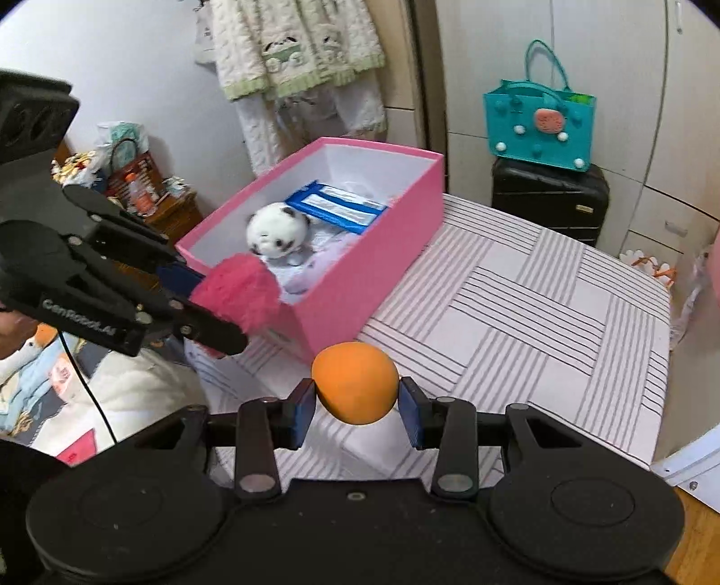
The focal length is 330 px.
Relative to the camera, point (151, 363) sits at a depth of 0.757 m.
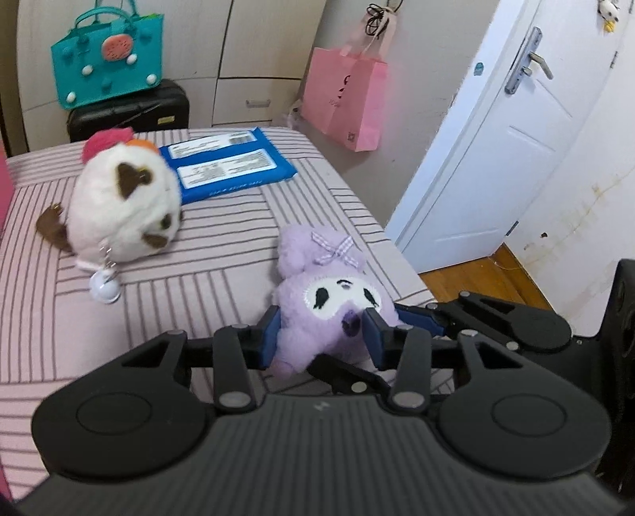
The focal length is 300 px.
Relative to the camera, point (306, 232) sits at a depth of 0.200 m.
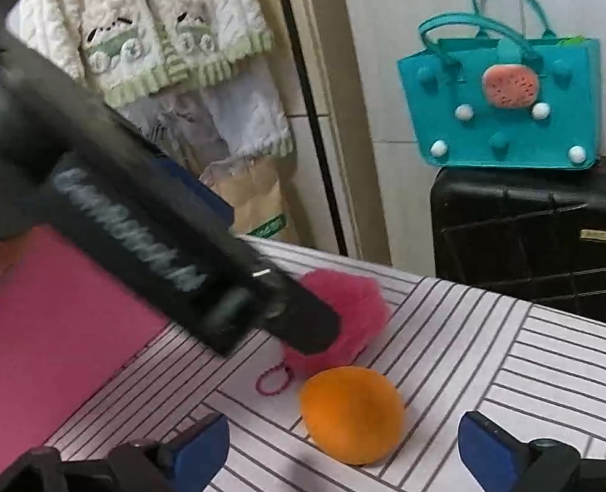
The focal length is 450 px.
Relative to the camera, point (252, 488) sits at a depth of 0.182 m.
